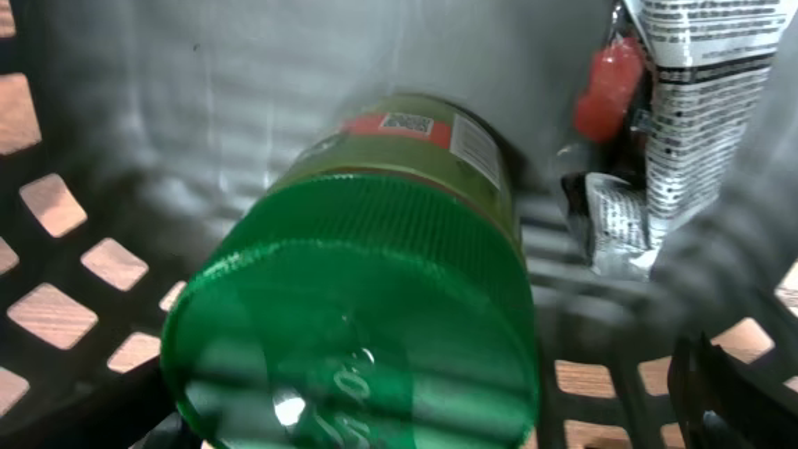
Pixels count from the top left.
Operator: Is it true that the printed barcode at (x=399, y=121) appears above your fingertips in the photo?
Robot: yes
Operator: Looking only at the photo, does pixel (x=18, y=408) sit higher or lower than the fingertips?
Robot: lower
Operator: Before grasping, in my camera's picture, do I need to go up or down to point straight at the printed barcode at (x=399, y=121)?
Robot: up
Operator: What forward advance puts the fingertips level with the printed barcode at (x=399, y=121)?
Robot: about 0.031 metres
